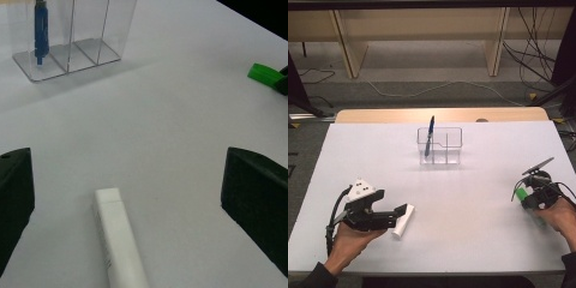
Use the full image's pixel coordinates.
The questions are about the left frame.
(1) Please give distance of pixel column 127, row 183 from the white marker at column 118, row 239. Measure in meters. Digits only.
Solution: 0.062
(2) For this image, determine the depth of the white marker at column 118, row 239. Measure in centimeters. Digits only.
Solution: 16.8
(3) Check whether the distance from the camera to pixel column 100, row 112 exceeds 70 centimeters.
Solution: no
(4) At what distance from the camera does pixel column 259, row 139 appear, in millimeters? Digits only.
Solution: 311
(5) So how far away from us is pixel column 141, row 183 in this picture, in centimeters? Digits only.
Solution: 22.7
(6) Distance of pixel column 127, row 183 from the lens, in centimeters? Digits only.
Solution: 22.3
